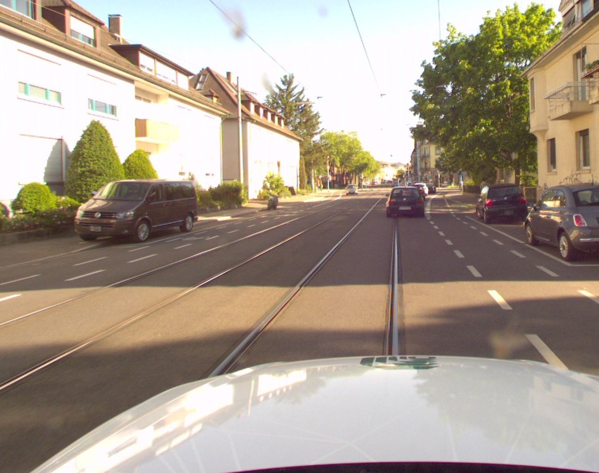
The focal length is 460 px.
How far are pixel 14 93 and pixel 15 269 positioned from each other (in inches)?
355

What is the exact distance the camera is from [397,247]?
10475mm

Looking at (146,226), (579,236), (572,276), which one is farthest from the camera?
(146,226)

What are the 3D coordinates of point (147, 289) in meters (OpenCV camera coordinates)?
(-2.20, 0.75, 7.82)

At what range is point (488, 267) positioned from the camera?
7974 mm

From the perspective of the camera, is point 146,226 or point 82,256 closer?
point 82,256

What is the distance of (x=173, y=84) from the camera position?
3097cm

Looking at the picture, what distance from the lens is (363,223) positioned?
706 inches

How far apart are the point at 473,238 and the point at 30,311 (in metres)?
9.61

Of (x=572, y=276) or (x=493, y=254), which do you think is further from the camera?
(x=493, y=254)

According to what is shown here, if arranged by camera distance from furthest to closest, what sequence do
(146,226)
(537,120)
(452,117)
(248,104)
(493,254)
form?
(248,104) > (452,117) > (537,120) > (146,226) > (493,254)

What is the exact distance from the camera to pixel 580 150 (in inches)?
621

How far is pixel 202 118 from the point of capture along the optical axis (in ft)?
109

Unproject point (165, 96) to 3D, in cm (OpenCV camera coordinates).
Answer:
(-749, -809, 2827)

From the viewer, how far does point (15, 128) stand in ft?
59.5

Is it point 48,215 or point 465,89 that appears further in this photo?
point 465,89

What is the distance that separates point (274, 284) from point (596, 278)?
16.6ft

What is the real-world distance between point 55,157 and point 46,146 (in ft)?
2.19

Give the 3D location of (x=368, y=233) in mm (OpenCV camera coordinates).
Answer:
(2172, -105, 14141)

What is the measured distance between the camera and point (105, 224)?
15236mm

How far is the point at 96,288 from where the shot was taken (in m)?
8.27

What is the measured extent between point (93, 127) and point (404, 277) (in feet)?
53.7

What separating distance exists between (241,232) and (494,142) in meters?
14.9
